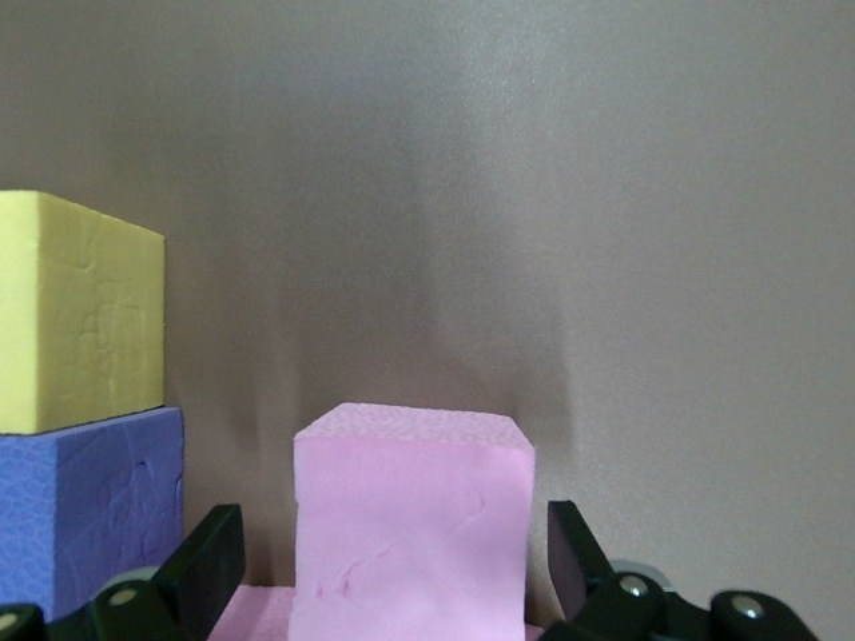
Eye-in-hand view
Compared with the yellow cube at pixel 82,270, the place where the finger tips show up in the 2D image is lower.
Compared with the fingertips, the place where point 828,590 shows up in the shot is lower.
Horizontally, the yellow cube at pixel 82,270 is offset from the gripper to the left.
